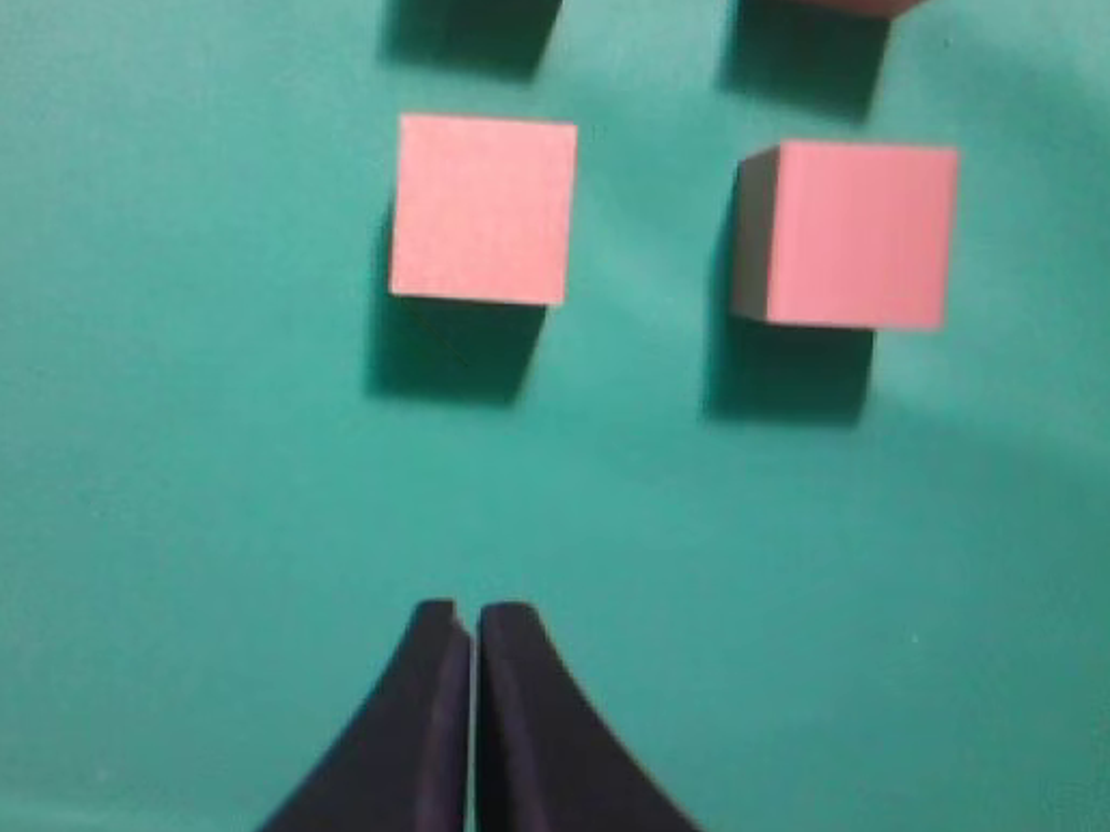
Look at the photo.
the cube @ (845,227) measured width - 0.04 m
